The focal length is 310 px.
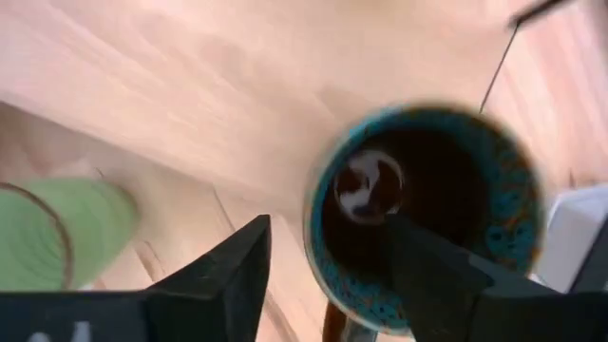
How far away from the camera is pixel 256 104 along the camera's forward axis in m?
0.235

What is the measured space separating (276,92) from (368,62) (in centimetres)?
7.3

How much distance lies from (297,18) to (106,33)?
0.468 feet

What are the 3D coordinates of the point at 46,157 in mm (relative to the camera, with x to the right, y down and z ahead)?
(-230, -15, 274)

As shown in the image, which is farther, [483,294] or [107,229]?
[107,229]

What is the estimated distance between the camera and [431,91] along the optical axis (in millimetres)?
240

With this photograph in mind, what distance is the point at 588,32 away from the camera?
280 mm

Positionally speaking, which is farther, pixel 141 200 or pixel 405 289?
pixel 141 200

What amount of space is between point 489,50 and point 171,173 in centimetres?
28.5

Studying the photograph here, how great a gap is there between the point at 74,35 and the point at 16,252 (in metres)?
0.157

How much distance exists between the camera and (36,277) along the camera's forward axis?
203mm

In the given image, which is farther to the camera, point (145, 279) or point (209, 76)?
point (145, 279)

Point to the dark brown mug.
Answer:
(428,218)

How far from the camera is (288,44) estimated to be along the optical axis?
231 mm

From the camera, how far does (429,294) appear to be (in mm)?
76

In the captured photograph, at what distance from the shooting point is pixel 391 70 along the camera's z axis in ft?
0.774

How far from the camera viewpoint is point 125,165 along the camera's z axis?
27.6 cm

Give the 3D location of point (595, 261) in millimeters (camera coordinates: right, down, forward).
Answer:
(199, 60, 208)
